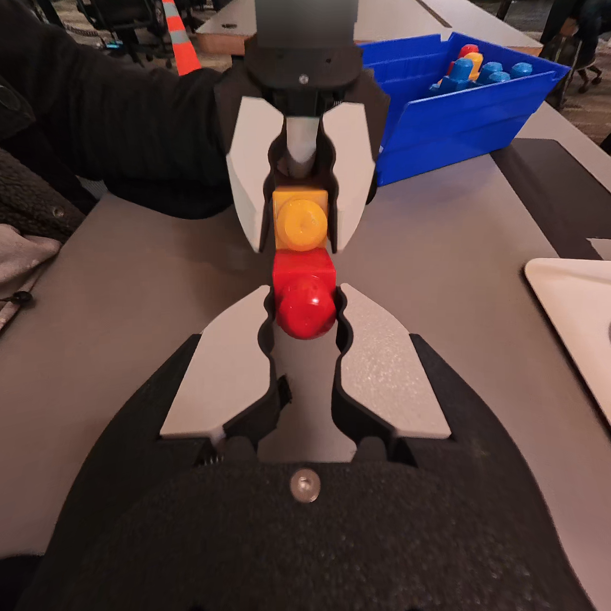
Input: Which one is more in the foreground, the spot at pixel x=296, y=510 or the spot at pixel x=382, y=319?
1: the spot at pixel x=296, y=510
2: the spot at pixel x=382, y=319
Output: 1: the spot at pixel x=296, y=510
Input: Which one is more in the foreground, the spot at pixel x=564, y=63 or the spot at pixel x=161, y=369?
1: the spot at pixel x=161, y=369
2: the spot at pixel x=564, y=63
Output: 1: the spot at pixel x=161, y=369
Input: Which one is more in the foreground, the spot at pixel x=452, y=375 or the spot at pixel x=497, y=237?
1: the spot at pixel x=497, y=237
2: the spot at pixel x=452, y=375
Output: 2: the spot at pixel x=452, y=375
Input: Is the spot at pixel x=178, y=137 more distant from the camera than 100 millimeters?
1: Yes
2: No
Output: 1: Yes
